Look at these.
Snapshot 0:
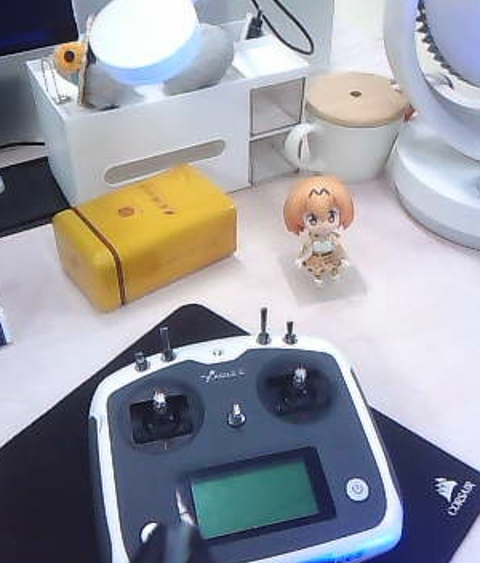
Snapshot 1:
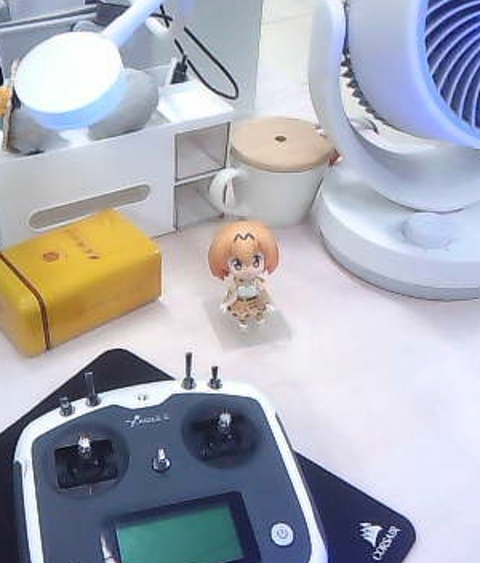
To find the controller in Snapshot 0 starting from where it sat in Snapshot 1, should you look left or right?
Right.
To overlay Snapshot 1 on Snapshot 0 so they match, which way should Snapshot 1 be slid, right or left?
Right.
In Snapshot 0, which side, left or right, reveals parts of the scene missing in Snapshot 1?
Left.
